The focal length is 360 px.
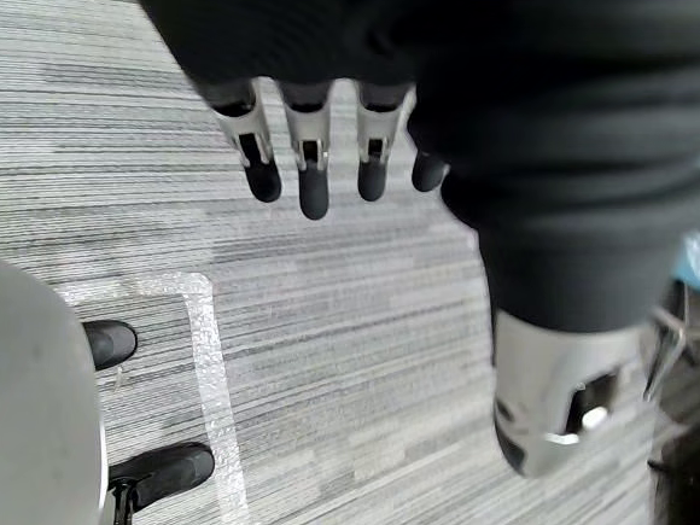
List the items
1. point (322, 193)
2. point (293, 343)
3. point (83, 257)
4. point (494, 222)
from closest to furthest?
point (494, 222) → point (322, 193) → point (83, 257) → point (293, 343)

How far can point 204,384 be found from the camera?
1.749 ft

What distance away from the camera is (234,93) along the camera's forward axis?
105mm

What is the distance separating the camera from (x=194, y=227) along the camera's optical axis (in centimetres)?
55.1

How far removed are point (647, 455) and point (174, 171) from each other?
4.822ft

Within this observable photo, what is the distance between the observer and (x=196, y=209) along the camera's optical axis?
0.55m

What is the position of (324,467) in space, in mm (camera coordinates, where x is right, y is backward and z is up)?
(-43, -603, -347)

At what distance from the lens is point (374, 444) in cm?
65.2

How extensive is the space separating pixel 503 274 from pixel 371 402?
25.49 inches

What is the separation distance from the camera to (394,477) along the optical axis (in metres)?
0.66

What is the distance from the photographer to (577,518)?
908 millimetres

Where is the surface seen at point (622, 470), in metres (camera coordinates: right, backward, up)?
(0.774, -1.020, -0.591)

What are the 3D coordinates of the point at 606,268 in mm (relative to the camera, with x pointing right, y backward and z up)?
(35, -51, -1)

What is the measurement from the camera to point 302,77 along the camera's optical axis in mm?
74

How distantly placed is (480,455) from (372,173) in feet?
2.62

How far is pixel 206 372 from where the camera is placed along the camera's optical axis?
21.13 inches

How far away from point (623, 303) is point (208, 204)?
57.7 centimetres

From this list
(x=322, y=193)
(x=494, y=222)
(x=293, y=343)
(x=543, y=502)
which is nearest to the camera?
(x=494, y=222)

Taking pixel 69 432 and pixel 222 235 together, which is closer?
pixel 69 432

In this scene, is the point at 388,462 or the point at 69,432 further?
the point at 388,462

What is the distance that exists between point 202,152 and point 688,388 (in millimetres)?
1650

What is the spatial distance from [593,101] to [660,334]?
56.56 inches

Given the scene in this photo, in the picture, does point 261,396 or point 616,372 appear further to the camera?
point 261,396
